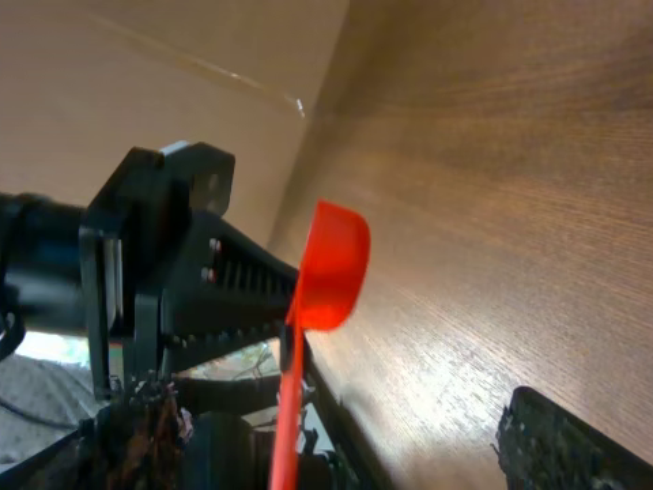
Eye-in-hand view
**Question:** the spot at (225, 466) vs the spot at (614, 452), which is further away
**Answer:** the spot at (225, 466)

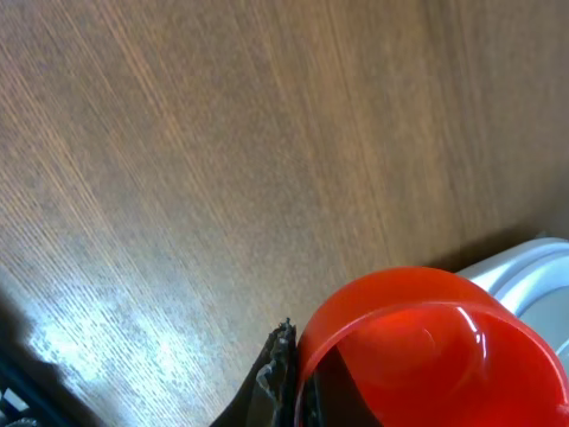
**Question:** the spot at (154, 150) vs the spot at (510, 171), which is further away
**Answer:** the spot at (510, 171)

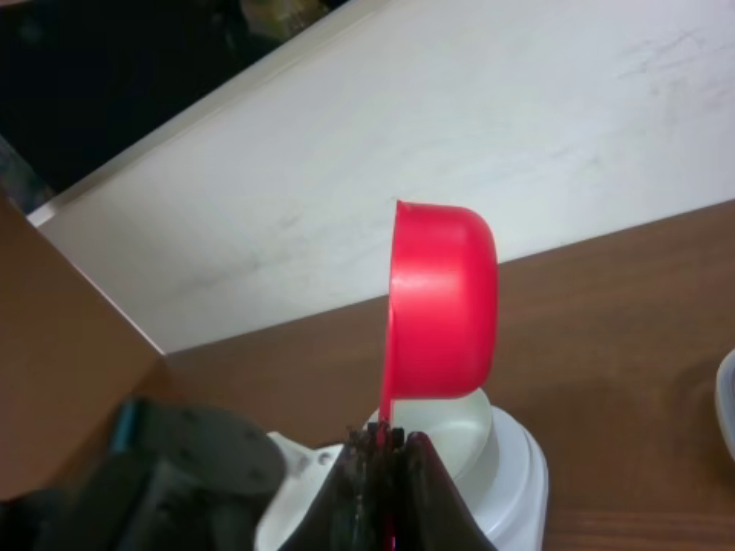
**Question:** the spot at (677, 528) vs the spot at (611, 39), which is further away
**Answer:** the spot at (611, 39)

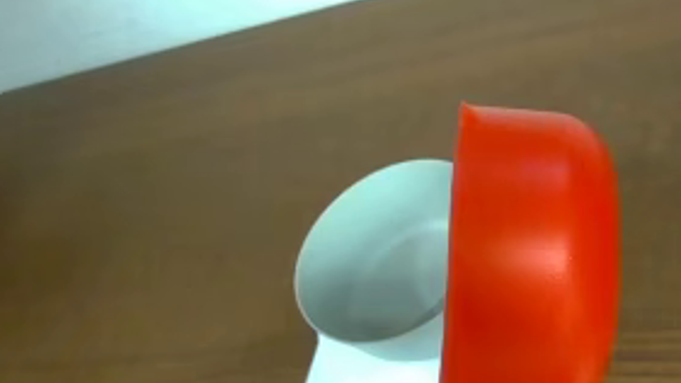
**Question:** the spot at (294, 88) vs the spot at (558, 49), which is further away
**Answer:** the spot at (294, 88)

